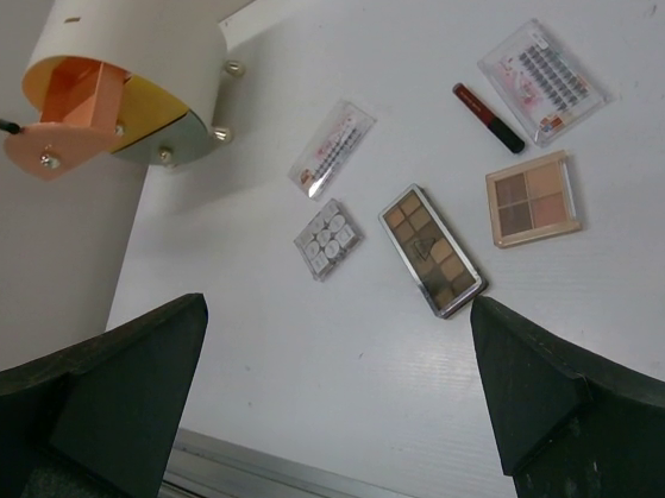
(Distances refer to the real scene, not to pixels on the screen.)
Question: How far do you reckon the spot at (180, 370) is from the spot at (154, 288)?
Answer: I'd say 666 mm.

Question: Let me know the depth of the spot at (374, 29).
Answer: Its depth is about 579 mm.

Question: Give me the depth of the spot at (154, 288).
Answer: It's roughly 752 mm from the lens.

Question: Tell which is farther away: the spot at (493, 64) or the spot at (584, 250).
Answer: The farther one is the spot at (493, 64).

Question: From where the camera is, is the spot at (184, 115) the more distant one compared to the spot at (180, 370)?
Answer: yes

